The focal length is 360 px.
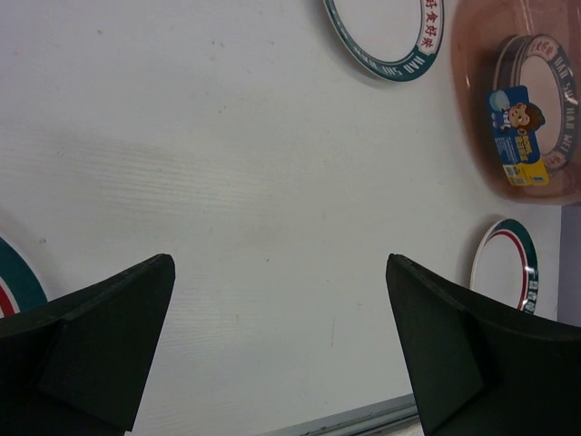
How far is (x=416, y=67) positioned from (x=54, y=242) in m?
0.405

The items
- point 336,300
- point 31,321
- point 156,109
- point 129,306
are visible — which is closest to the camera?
point 31,321

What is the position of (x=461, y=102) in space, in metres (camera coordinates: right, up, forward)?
(0.231, 0.165, 0.481)

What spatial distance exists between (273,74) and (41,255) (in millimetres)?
232

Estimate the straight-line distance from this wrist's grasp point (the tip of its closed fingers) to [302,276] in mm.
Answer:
198

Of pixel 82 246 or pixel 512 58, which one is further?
pixel 512 58

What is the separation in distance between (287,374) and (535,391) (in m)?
0.299

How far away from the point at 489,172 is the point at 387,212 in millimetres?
214

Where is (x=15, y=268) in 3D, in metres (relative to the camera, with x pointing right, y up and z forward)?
(-0.169, -0.028, 0.214)

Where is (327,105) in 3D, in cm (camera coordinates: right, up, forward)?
(3.5, 11.8, 35.9)

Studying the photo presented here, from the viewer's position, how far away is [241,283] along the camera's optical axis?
0.308 metres

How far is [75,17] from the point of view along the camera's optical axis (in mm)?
238

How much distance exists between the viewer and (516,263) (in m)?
0.569

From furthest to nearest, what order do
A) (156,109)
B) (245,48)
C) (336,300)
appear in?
(336,300) > (245,48) > (156,109)

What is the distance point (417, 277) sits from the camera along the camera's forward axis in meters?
0.116

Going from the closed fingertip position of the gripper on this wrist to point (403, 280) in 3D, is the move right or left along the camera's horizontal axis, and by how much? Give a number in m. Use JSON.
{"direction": "right", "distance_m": 0.046}

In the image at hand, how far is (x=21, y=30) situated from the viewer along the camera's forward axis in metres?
0.221

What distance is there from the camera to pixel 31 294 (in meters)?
0.219

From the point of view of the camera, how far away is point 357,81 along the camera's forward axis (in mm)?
383

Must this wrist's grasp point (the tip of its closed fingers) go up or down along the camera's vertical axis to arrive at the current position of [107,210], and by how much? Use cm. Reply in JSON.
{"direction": "up", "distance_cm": 2.5}

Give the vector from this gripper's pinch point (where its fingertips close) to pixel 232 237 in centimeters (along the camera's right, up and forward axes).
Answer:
(-4.5, 0.4, 15.4)

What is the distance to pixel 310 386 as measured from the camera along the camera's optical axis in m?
0.349

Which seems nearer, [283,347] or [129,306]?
[129,306]

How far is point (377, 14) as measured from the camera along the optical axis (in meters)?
0.393

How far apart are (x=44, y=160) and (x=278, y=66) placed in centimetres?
20.4

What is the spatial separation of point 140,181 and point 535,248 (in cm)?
61.0
